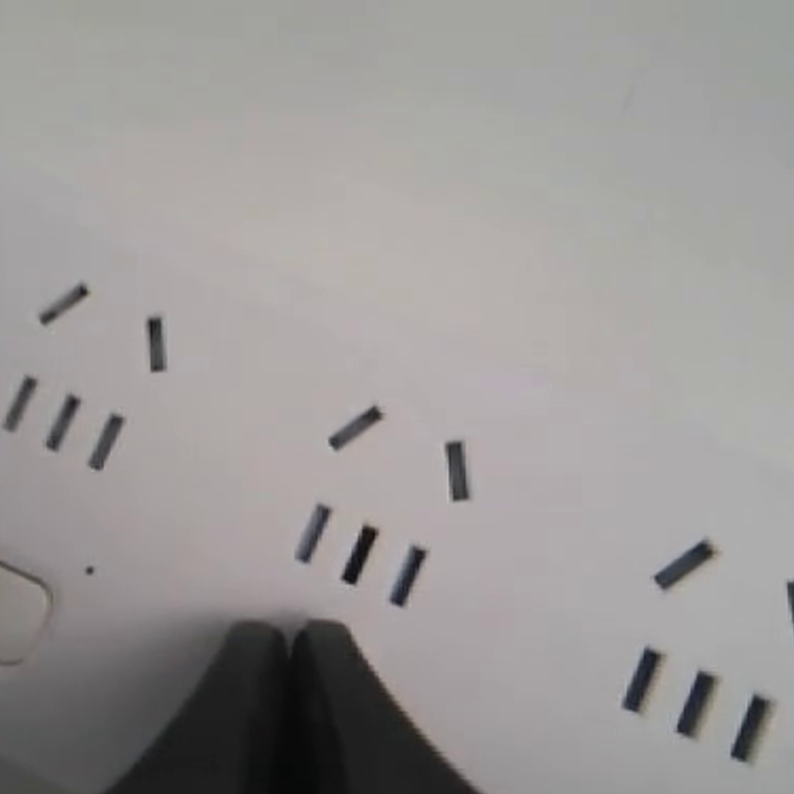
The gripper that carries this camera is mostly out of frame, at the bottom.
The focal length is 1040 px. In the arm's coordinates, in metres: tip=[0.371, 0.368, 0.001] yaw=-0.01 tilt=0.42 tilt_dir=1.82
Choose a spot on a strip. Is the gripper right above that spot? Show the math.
Strip: pixel (314, 534)
Spot straight below the gripper: (291, 749)
Gap right in the image ≈ 0.002 m
Gap up in the image ≈ 0.026 m
Image right, in the arm's axes = (cos(yaw), sin(yaw)) = (cos(-0.01), sin(-0.01)) = (1.000, -0.010)
Image up, in the arm's axes = (-sin(yaw), cos(yaw)) = (0.010, 1.000)
Move = gap right × image right + gap up × image up = 0.002 × (1.000, -0.010) + 0.026 × (0.010, 1.000) = (0.002, 0.026) m
Target = tip + move = (0.371, 0.368) + (0.002, 0.026) = (0.373, 0.394) m
Distance to move = √(0.002² + 0.026²) = 0.026 m
Lined up (within 0.02 m)? 0.026 ≥ 0.02, so no
